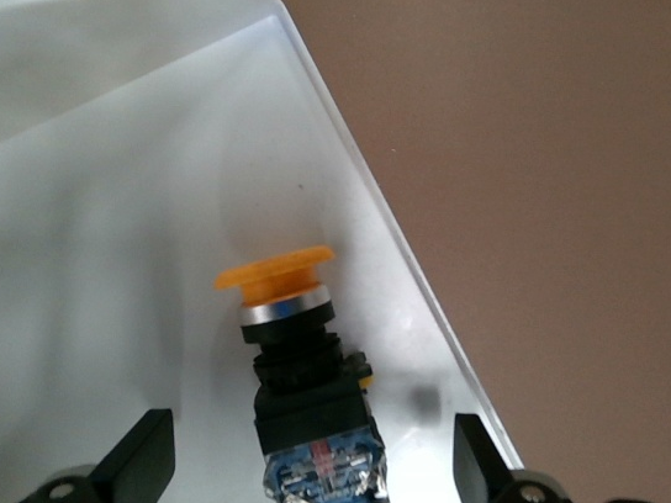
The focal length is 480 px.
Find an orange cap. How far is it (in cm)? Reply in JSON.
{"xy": [276, 279], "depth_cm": 14.3}
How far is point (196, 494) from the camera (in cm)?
16.9
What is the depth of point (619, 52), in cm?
39.3
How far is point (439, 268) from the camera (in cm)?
37.9
